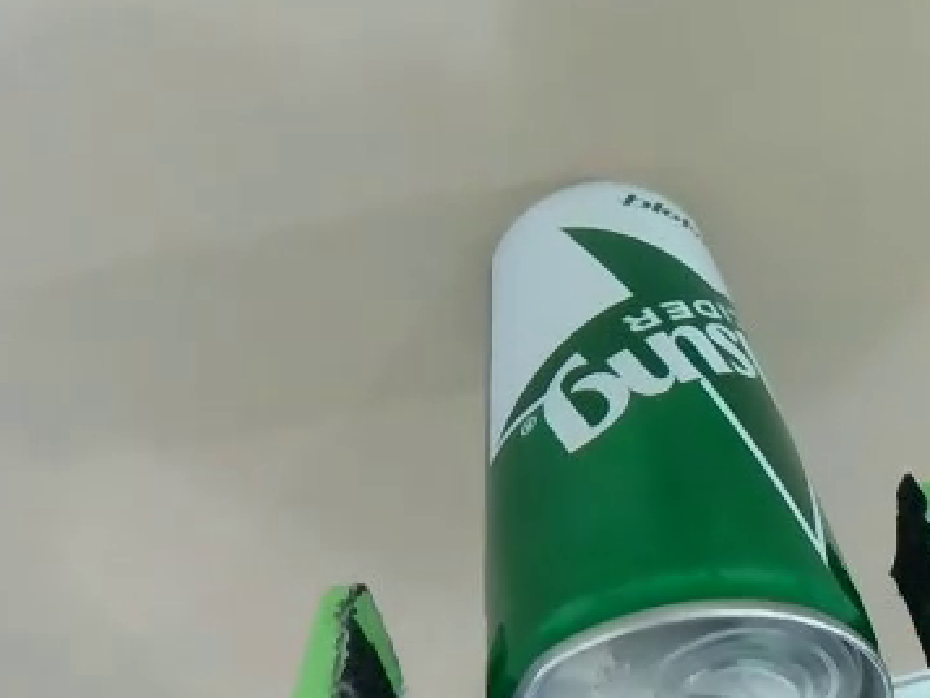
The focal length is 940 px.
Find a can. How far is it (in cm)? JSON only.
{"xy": [689, 681], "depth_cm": 9.3}
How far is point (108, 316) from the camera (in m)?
0.22
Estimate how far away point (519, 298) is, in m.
0.16
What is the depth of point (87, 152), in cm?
20.0
